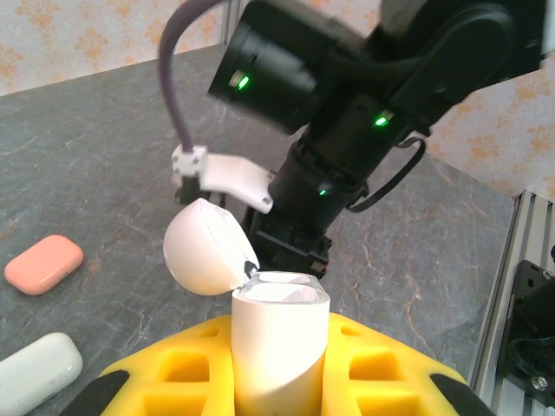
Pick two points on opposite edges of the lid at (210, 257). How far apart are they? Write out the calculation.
Real span ≈ 1.9 cm
Endpoints: (181, 211), (231, 289)
Span in pixels = √((231 - 181)² + (289 - 211)²) = 93 px
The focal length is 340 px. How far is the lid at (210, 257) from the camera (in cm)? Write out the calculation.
Depth = focal length × real span / span in pixels = 340 × 1.9 / 93 = 6.9 cm
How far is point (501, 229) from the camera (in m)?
0.529
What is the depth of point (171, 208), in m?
0.416
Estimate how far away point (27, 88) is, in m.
0.544
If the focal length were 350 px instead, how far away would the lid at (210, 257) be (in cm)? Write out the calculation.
Depth = focal length × real span / span in pixels = 350 × 1.9 / 93 = 7.2 cm
